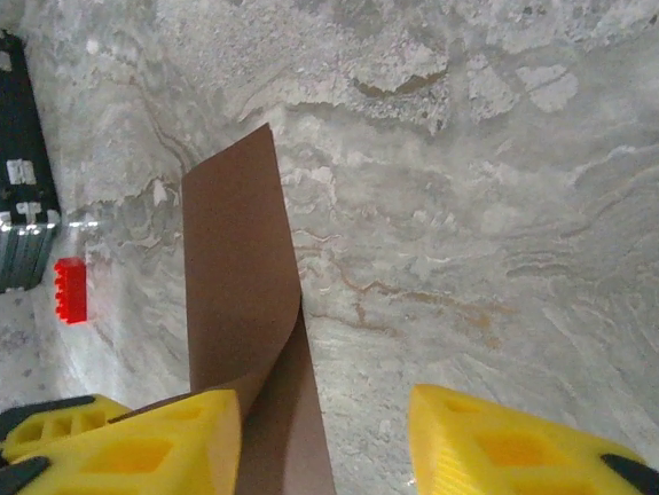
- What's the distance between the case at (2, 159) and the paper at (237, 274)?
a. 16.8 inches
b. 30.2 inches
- a. 16.8 inches
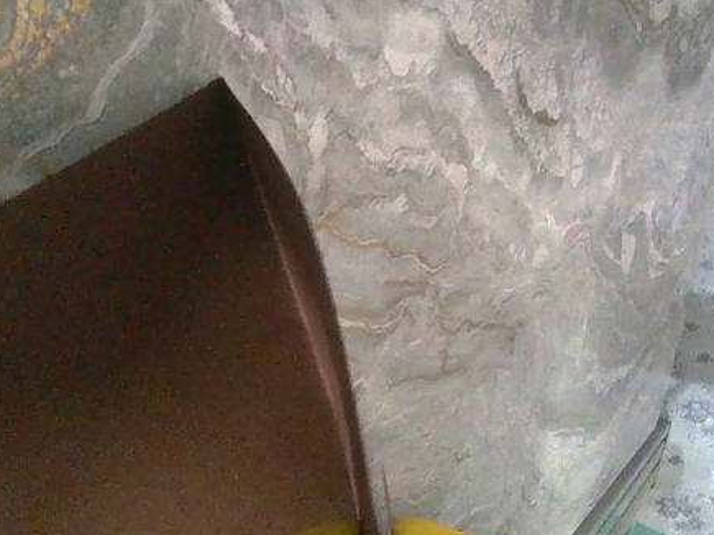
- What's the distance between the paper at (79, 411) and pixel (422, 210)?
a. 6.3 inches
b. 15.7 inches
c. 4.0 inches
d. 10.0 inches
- c. 4.0 inches
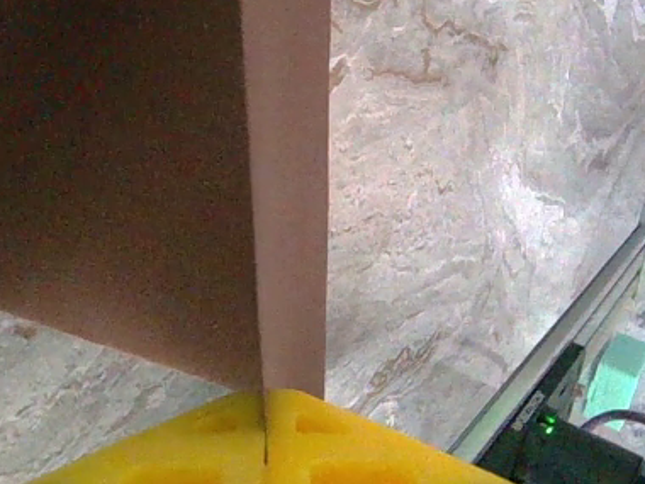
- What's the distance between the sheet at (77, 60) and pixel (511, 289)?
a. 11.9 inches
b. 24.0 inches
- a. 11.9 inches
